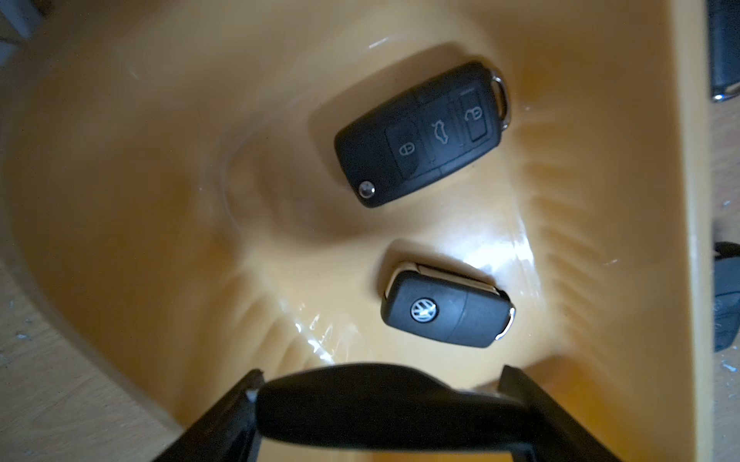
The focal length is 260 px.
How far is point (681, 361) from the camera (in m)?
0.08
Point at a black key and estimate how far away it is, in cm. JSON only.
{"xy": [360, 412], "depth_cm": 6.3}
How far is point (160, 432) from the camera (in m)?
0.19
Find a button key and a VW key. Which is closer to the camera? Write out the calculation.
Button key: pixel (420, 136), depth ≈ 9.8 cm
VW key: pixel (444, 309), depth ≈ 12.7 cm
Compare the depths: 9.8 < 12.7
Closer to the camera: button key
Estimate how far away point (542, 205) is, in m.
0.12
